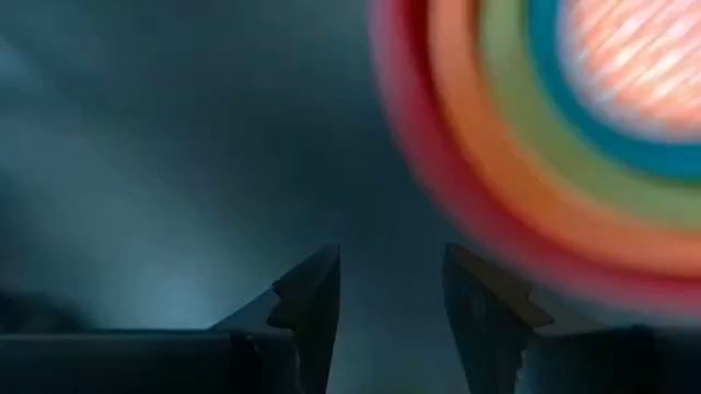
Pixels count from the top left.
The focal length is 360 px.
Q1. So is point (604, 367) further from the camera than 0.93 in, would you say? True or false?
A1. true

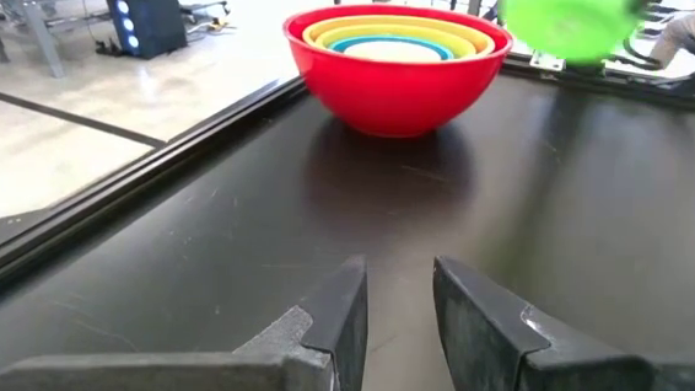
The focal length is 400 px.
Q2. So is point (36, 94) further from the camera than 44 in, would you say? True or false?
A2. true

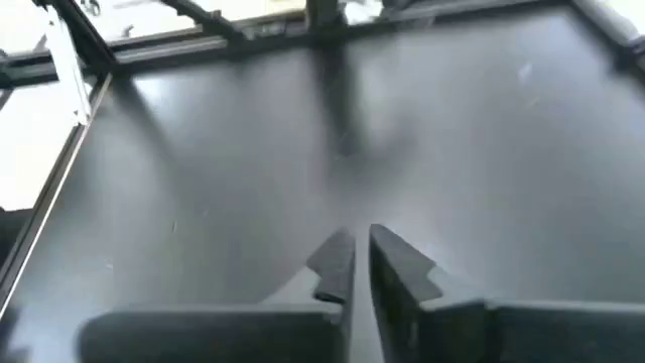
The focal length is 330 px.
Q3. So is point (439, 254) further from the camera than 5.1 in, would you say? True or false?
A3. true

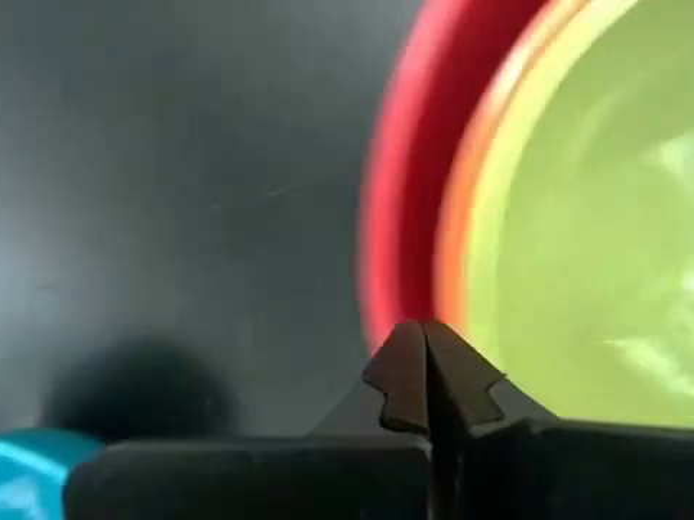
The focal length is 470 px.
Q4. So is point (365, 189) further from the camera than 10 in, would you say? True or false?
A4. false

